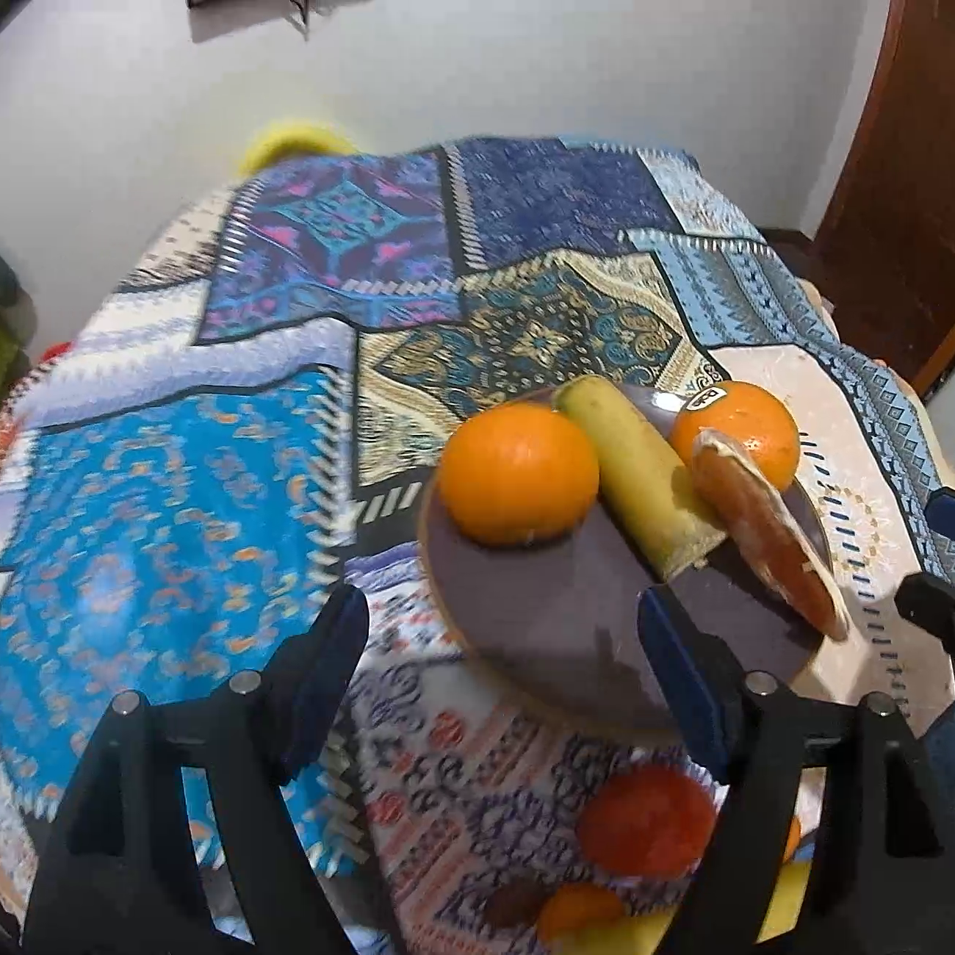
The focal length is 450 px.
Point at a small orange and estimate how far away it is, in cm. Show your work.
Pixel: (518, 469)
Edge pixels: (439, 495), (595, 453)
Apparent span = √((595 − 439)² + (495 − 453)²) = 162 px
Physical span ≈ 6.3 cm
Depth = focal length × physical span / apparent span = 450 × 6.3 / 162 = 17.5 cm
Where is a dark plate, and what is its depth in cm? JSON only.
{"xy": [546, 615], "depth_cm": 17.3}
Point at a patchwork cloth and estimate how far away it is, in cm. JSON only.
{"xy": [232, 446], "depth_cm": 21.4}
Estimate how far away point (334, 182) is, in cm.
33.7
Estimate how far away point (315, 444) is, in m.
0.217
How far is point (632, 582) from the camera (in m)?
0.185
